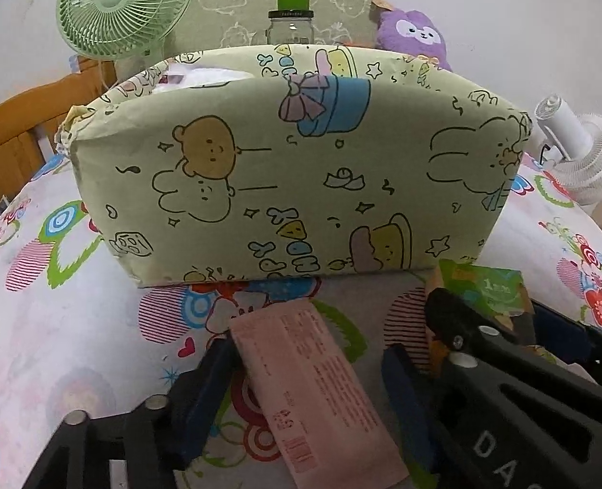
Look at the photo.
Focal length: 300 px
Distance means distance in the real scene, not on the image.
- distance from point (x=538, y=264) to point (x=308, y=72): 0.224 metres
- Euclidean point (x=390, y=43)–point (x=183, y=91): 0.511 metres
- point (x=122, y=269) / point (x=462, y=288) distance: 0.185 metres
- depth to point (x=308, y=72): 0.204 metres
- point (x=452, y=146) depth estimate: 0.099 metres
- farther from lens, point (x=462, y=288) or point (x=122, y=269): point (x=122, y=269)
